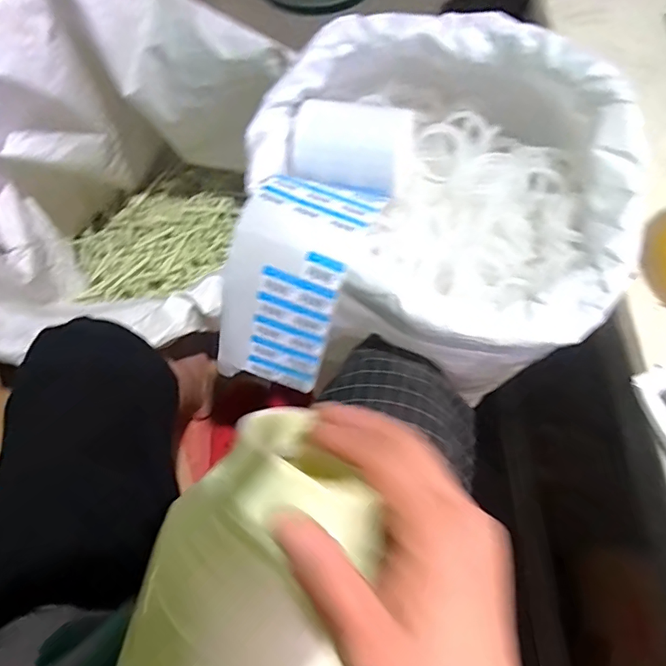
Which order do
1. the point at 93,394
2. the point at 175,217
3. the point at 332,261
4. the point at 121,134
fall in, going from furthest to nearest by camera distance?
the point at 175,217, the point at 121,134, the point at 93,394, the point at 332,261

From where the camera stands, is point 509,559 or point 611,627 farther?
point 611,627

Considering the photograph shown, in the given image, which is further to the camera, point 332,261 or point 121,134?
point 121,134

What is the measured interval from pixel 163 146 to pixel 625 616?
1.17 metres

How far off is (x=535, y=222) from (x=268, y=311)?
288 mm

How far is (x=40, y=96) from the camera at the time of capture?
30.23 inches

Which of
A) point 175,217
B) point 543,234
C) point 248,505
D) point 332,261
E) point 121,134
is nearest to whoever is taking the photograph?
point 248,505

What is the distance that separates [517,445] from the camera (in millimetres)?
886

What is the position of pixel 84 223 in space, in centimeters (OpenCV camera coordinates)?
(-54.4, -23.9, 108.4)

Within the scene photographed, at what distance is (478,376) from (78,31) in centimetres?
76.5

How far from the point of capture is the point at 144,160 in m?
1.04

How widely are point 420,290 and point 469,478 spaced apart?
21.0 cm

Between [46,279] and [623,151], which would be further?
[46,279]

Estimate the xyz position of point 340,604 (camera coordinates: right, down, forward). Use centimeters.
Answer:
(0.3, 10.8, 19.6)

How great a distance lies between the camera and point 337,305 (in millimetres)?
451

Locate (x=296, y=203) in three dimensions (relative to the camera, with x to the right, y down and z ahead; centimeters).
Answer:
(-3.4, -12.1, 46.3)

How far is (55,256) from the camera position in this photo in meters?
0.96

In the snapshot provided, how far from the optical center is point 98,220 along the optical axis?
1.11 meters

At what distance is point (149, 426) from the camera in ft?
1.97

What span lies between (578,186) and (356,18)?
28.0 cm

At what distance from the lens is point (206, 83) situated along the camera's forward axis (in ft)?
2.42

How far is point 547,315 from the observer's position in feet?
1.35

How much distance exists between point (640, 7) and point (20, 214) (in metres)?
1.00
